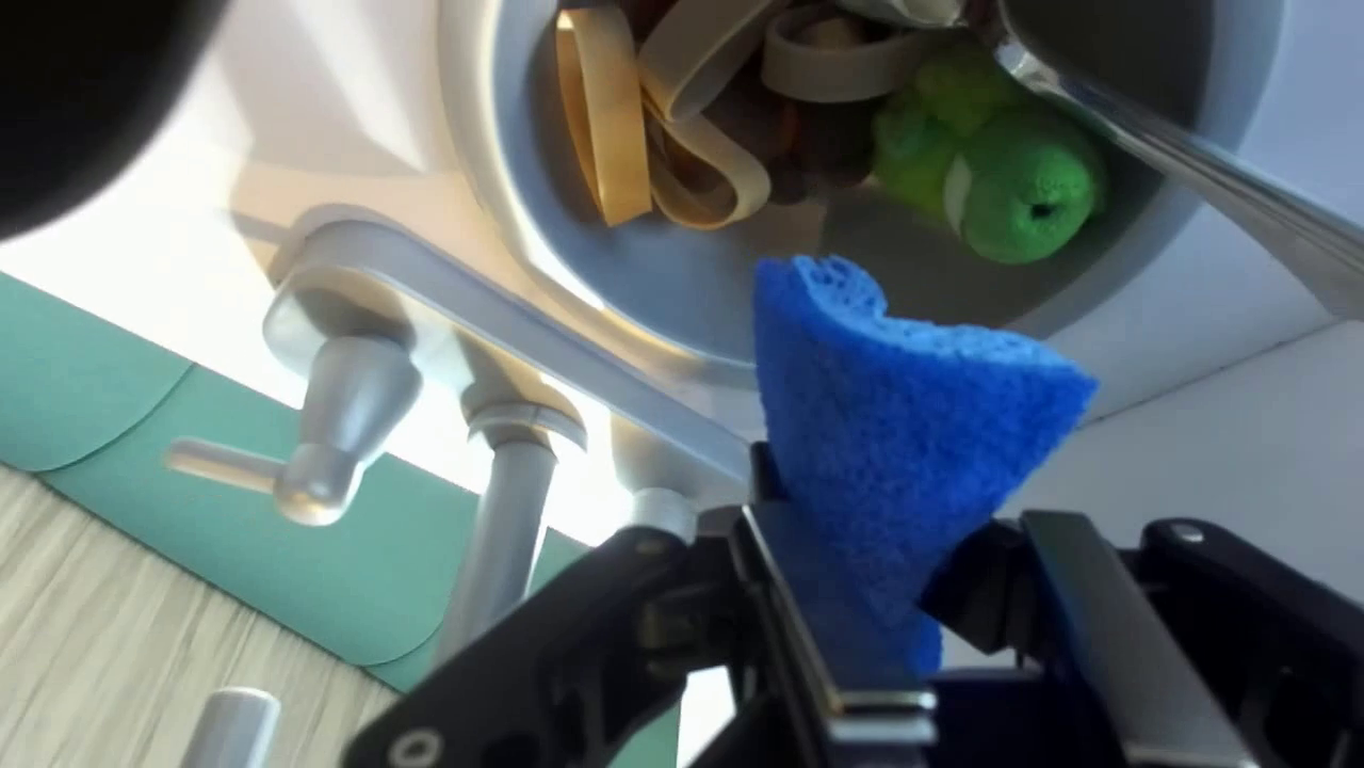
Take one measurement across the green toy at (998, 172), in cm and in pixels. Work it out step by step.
True size ≈ 5.1 cm
Endpoints: (902, 92), (1072, 235)
Size in the image = √((1072 − 902)² + (235 − 92)²) = 222 px
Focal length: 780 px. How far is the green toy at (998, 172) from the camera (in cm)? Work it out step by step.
Distance = focal length × true size ÷ size in the image = 780 × 5.1 ÷ 222 = 17.9 cm
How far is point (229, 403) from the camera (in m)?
1.21
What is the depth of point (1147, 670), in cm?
8.4
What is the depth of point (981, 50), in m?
0.17
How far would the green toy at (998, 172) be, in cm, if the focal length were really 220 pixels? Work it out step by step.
Distance = focal length × true size ÷ size in the image = 220 × 5.1 ÷ 222 = 5.1 cm
